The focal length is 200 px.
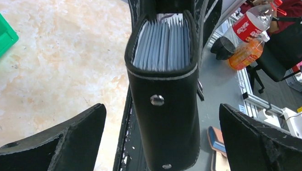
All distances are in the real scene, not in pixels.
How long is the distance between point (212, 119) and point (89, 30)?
50.3 centimetres

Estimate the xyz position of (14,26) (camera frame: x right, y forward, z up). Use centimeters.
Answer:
(-33.8, 50.0, 14.8)

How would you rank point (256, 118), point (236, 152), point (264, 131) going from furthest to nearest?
1. point (256, 118)
2. point (236, 152)
3. point (264, 131)

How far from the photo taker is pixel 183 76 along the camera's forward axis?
8.2 cm

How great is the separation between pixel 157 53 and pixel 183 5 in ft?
0.205

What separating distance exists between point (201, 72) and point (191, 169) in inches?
15.54

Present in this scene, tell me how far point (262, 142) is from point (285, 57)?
292.4 centimetres

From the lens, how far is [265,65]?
226.2 centimetres

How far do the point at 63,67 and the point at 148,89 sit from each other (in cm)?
47.7

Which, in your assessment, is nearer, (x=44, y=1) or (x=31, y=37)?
(x=31, y=37)

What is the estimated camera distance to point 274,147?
2.89 inches

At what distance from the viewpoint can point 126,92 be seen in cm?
56.7

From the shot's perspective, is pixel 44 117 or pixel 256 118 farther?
pixel 256 118

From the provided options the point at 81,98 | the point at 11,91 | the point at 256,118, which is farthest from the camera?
the point at 256,118

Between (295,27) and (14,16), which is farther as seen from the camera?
(295,27)

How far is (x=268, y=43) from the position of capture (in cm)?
256.2

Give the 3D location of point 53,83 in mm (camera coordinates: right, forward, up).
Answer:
(-229, 475, 6)

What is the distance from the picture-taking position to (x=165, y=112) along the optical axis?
0.314 feet

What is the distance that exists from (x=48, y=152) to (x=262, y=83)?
330.5 cm

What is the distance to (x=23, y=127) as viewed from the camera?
1.309 feet

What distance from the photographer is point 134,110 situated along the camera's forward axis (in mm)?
544

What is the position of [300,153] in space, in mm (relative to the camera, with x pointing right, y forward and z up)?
(47, 59, -21)

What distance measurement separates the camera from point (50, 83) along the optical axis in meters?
0.471
